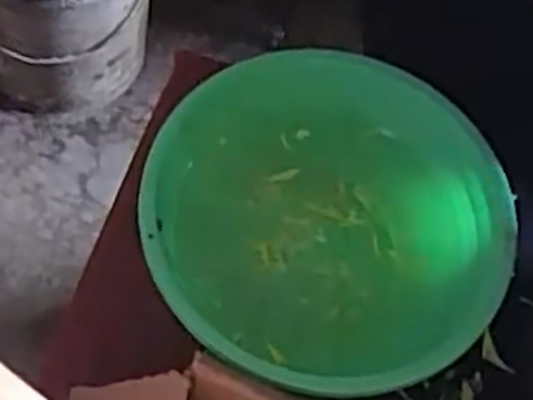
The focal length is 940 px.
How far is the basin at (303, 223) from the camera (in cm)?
62.8
